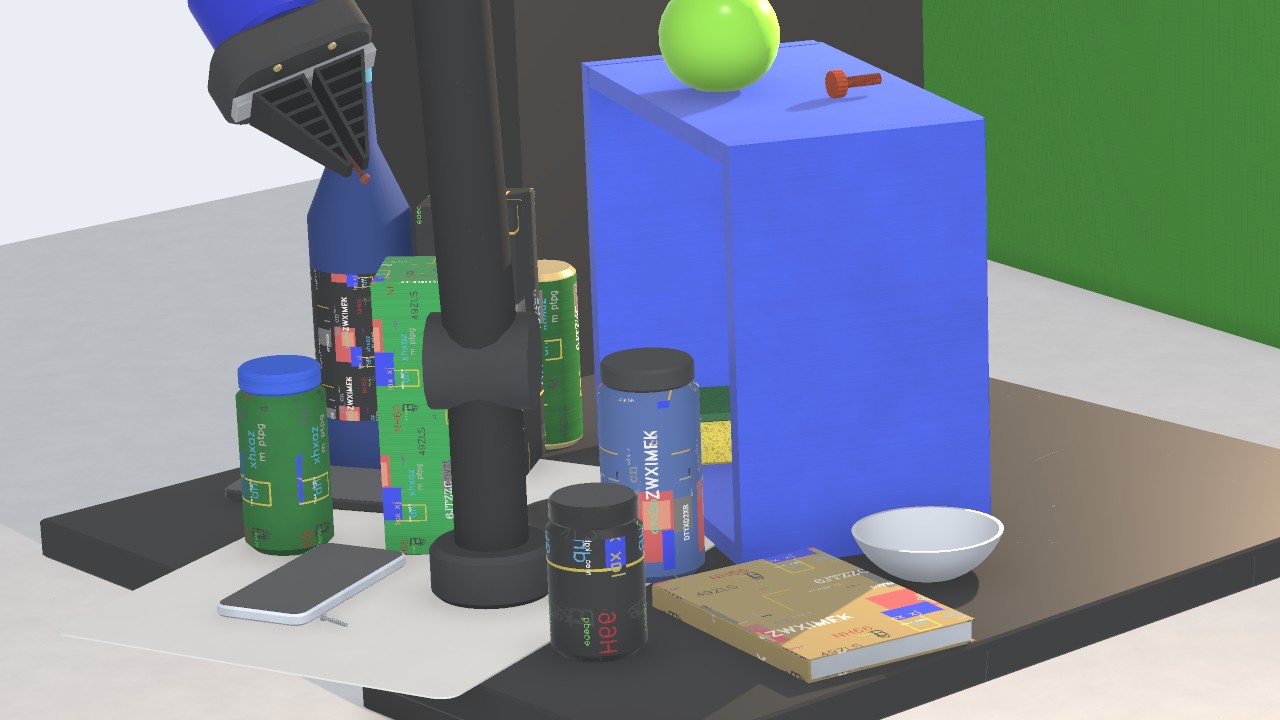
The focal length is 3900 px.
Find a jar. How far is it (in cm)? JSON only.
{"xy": [284, 455], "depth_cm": 263.8}
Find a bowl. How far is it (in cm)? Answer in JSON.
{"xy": [927, 541], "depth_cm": 261.3}
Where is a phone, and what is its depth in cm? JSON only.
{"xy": [311, 584], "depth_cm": 257.5}
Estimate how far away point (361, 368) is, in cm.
282.3
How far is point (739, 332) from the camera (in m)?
2.556
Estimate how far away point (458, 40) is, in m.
2.408
